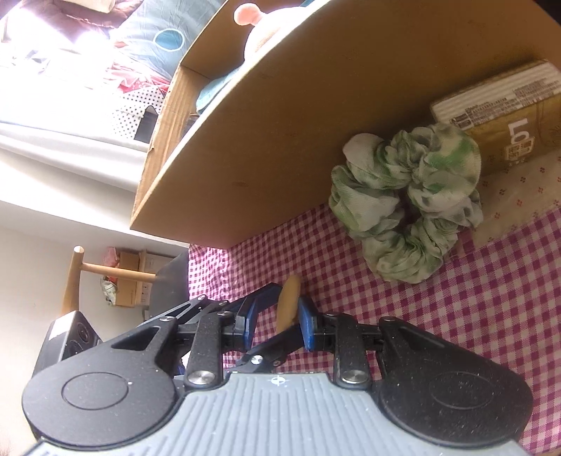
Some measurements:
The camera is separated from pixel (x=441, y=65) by 7.3cm.
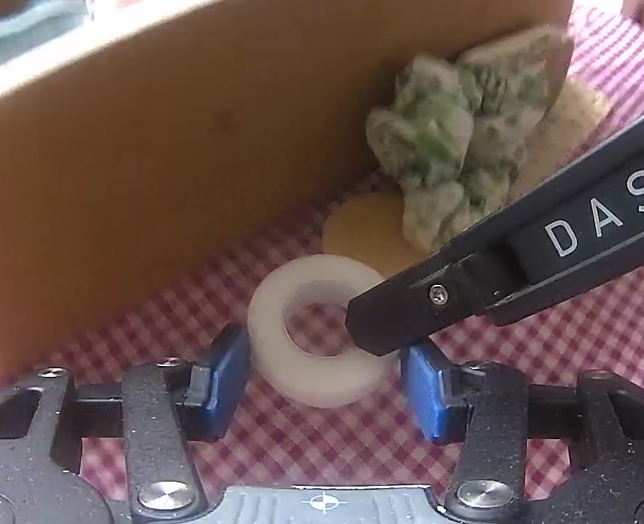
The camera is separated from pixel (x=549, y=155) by 25.1cm.
